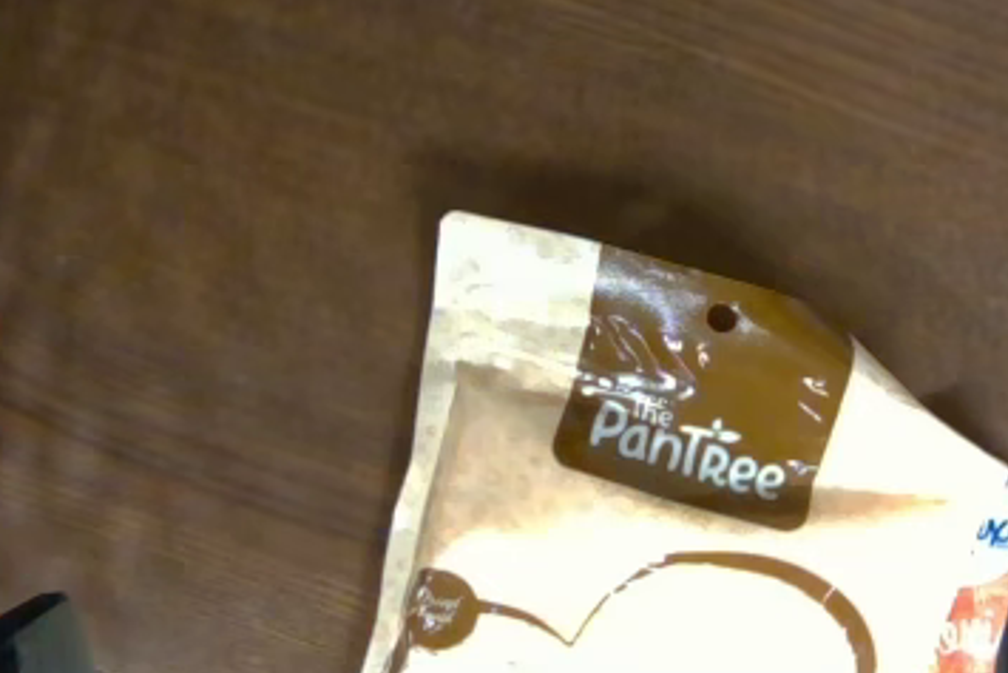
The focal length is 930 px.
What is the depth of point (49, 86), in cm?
27.9
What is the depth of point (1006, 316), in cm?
26.9
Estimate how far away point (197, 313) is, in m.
0.275
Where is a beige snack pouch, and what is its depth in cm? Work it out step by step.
Position in the image: (691, 506)
Endpoints: (394, 517), (940, 627)
Span in pixels = √((940 − 394)² + (627 − 517)²) = 557 px
Real span ≈ 15.2 cm
Distance = focal length × real span ÷ span in pixels = 930 × 15.2 ÷ 557 = 25.4 cm
